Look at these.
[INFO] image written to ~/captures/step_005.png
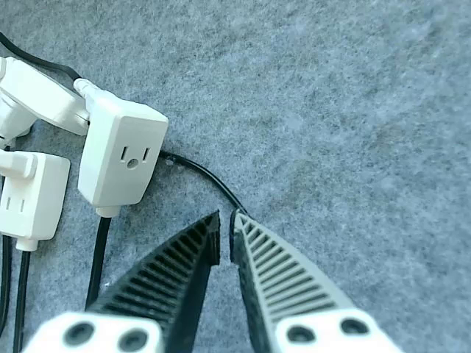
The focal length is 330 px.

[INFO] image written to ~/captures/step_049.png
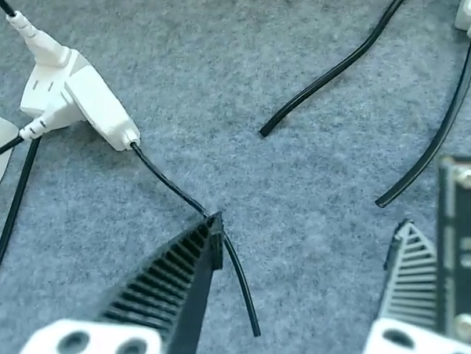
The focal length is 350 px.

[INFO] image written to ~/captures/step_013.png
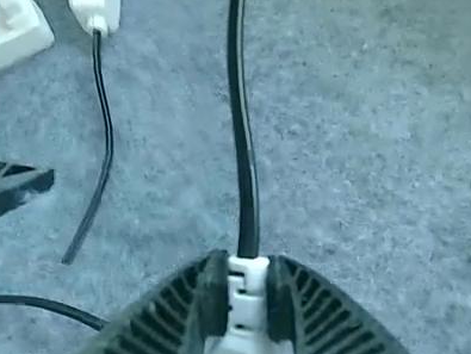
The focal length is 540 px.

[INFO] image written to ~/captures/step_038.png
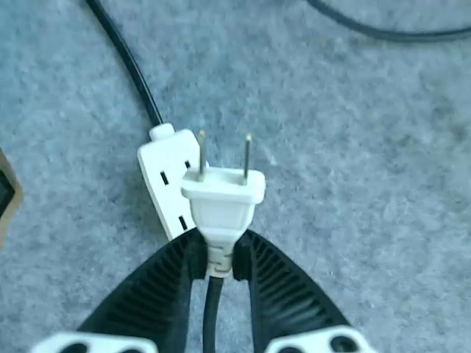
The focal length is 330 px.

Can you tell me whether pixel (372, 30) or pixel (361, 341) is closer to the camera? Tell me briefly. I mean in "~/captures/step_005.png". Pretty sure it's pixel (361, 341).
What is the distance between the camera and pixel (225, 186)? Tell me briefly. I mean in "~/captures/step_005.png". About 6.1 inches.
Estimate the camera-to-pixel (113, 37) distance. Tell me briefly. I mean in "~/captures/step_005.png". 8.0 inches, roughly.
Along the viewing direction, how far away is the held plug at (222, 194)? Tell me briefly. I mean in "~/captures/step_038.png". Its depth is about 3.4 inches.
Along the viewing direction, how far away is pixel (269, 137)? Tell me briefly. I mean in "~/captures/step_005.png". Depth: 6.0 inches.
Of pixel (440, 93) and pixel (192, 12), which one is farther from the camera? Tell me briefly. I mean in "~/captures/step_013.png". I'd go with pixel (192, 12).
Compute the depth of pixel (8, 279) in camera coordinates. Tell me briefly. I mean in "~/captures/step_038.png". It's roughly 6.1 inches from the lens.
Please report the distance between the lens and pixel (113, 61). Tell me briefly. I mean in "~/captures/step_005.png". Roughly 7.8 inches from the viewpoint.
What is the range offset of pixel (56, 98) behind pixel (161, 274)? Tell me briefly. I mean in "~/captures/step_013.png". Roughly 2.0 inches.
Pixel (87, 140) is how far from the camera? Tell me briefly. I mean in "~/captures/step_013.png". 11.0 inches or so.
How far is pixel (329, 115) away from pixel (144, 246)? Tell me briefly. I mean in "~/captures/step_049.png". About 5.4 inches apart.
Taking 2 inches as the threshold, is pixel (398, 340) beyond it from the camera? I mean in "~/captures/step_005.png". Yep
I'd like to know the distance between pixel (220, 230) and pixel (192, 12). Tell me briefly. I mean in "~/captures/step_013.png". It's about 5.1 inches.
